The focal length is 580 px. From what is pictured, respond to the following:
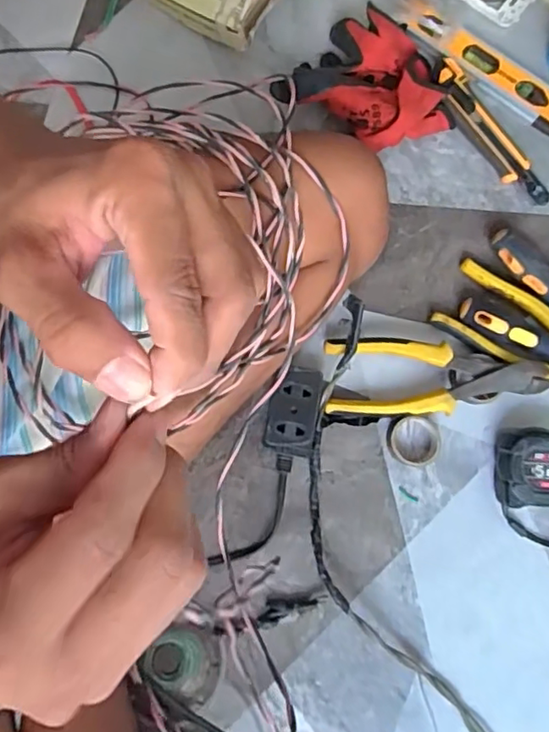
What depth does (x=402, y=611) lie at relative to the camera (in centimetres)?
54.1

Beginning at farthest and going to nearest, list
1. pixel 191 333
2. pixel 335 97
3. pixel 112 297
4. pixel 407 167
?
pixel 407 167
pixel 335 97
pixel 112 297
pixel 191 333

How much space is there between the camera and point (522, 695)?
54.1cm

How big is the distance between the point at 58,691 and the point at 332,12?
65.7cm

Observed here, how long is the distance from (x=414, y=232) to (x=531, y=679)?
39.9 cm

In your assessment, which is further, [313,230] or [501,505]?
[501,505]

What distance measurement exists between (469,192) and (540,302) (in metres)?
0.130

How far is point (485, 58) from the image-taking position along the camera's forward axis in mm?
590

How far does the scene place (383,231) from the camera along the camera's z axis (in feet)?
1.588

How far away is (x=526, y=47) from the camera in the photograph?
1.983 feet

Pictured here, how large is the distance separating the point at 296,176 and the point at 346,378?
0.207 meters

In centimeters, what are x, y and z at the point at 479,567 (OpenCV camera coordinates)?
(17.7, 16.8, 55.0)

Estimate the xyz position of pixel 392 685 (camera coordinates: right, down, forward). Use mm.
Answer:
(96, 257, 536)

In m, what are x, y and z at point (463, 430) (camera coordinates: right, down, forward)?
(0.173, 0.053, 0.563)

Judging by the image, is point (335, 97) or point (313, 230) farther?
point (335, 97)

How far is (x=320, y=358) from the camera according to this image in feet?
1.821

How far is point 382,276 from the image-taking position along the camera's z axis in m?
0.575

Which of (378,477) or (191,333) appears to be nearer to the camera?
(191,333)

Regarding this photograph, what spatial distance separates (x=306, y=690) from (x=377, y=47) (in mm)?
592

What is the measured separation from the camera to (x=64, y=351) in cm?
17.1

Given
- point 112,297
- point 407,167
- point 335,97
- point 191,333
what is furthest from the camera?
point 407,167

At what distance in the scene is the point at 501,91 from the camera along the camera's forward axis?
591 millimetres

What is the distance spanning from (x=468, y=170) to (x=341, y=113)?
0.483 ft
